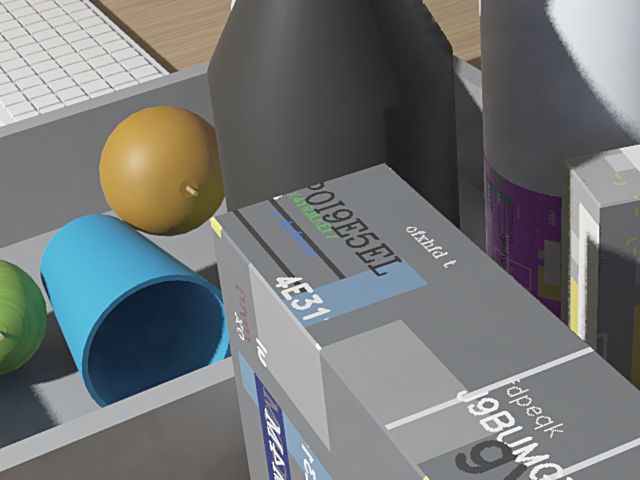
i need the depth for the cup located at 139,325
Reply in plain English. Seen from the camera, the cup located at 139,325 lies at a depth of 739 mm.
Depth of the spot at pixel 216,25 from the viewer? Reply in plain English. Seen from the camera, the spot at pixel 216,25 lies at a depth of 1109 mm.
Need the closer of the spot at pixel 384,419 and the spot at pixel 23,207 to the camera. Reply in plain English. The spot at pixel 384,419 and the spot at pixel 23,207 differ in depth, and the closer of them is the spot at pixel 384,419.
With the spot at pixel 292,406 as zero, what's the depth of the spot at pixel 401,161? Reply in plain English. The distance from the camera to the spot at pixel 401,161 minus the distance to the spot at pixel 292,406 comes out to 62 mm.
What's the camera depth reading for the spot at pixel 321,336? Reply in plain English. From the viewpoint of this photo, the spot at pixel 321,336 is 372 mm away.
Tell me the distance from the viewpoint to the spot at pixel 78,213. Reply in plain English. The spot at pixel 78,213 appears at a camera distance of 859 mm.
